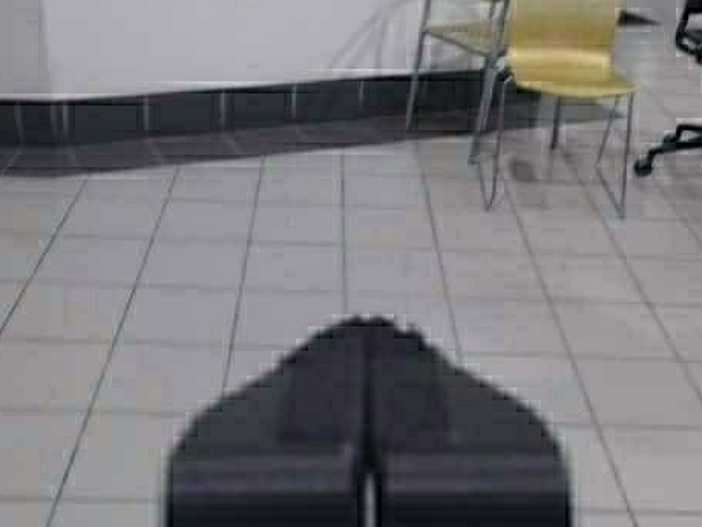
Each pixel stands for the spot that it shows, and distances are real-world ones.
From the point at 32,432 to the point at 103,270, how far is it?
0.68 m

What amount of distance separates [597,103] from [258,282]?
1941 millimetres

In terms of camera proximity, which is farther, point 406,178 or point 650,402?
point 406,178

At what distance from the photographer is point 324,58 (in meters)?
3.52

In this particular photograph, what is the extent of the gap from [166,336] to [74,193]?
0.86 metres

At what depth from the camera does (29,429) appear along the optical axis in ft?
6.80

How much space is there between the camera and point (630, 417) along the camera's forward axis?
2.17 meters

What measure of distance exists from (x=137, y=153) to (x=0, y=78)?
1.538ft

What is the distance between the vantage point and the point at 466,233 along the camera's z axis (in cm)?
291.6

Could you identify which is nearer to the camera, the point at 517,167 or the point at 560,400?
the point at 560,400

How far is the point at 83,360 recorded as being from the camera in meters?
2.29

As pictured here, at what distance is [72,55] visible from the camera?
3.23 m

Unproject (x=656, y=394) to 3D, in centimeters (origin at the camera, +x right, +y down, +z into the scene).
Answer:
(68.6, 29.4, 224.5)

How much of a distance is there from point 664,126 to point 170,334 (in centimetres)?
226.3

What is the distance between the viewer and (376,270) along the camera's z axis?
8.877 ft

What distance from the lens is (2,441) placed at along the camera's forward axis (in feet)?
6.68

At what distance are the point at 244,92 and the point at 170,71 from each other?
25.9 cm

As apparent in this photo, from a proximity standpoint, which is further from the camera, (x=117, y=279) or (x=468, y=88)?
(x=468, y=88)

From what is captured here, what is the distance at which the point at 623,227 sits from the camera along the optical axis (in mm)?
3004

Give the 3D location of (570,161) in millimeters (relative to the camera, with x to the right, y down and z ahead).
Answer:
(745, -346, 3428)

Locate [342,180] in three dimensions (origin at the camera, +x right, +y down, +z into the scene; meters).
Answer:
(-0.026, -0.263, 3.218)
